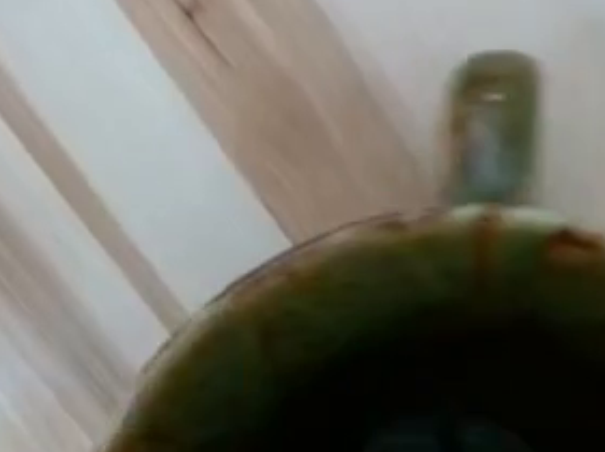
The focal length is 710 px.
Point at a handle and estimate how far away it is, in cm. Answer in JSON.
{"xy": [496, 85], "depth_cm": 16.0}
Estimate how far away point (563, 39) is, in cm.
15.8
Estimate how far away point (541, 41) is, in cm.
15.9
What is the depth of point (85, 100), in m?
0.176
